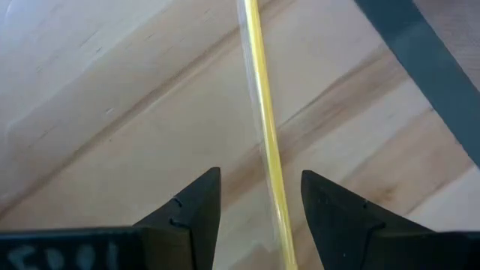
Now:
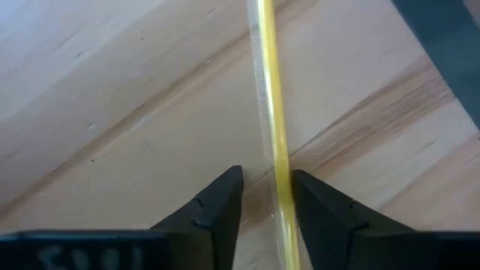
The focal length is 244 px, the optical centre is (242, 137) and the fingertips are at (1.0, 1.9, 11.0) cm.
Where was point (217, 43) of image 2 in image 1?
[212, 38]
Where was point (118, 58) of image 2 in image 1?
[131, 53]
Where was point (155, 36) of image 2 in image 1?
[160, 35]
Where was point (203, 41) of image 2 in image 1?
[201, 37]
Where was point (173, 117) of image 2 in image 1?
[177, 100]
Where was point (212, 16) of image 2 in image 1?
[208, 15]
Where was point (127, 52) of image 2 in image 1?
[138, 49]
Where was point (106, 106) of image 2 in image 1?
[121, 94]
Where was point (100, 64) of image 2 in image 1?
[115, 59]
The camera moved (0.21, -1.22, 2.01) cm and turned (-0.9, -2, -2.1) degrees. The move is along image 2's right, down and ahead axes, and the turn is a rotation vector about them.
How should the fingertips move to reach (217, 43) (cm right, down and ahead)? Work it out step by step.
Match in image 1: (212, 38)
Lens distortion: small
Without the rotation = (212, 38) rotated by (0.9, 2, 2.1) degrees = (224, 33)
Disparity in y = 33 − 43 = -10 px
Pixels from centre = 33 − 137 = -104 px
Depth = (focal length × move down − pixels from centre × move ahead) ÷ disparity = (244 × (-1.22) − (-104) × 2.01) ÷ (-10) = (-297.68 − (-209.04)) ÷ (-10) = -88.64 ÷ (-10) = 8.9 cm
Right of the camera = (x − centre x) × depth ÷ focal length = (217 − 242) × 8.9 ÷ 244 = -0.9 cm
Down from the camera = (y − centre y) × depth ÷ focal length = (43 − 137) × 8.9 ÷ 244 = -3.4 cm
From the fingertips = (right, down, depth) − fingertips = (-0.9, -3.4, 8.9) − (1.0, 1.9, 11.0) = (-1.9, -5.3, -2.1) cm
Would the fingertips close on that exact spot? no
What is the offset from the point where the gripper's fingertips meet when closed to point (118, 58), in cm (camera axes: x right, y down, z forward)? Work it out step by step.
Match in image 1: (131, 53)
Lens distortion: small
Without the rotation = (131, 53) rotated by (0.9, 2, 2.1) degrees = (144, 46)
Disparity in x = 144 − 118 = 26 px
Pixels from centre = 144 − 242 = -98 px
Depth = (focal length × move right − pixels from centre × move ahead) ÷ disparity = (244 × 0.21 − (-98) × 2.01) ÷ 26 = (51.24 − (-196.98)) ÷ 26 = 248.22 ÷ 26 = 9.5 cm
Right of the camera = (x − centre x) × depth ÷ focal length = (118 − 242) × 9.5 ÷ 244 = -4.8 cm
Down from the camera = (y − centre y) × depth ÷ focal length = (58 − 137) × 9.5 ÷ 244 = -3.1 cm
From the fingertips = (right, down, depth) − fingertips = (-4.8, -3.1, 9.5) − (1.0, 1.9, 11.0) = (-5.8, -5.0, -1.5) cm
Would the fingertips close on that exact spot? no
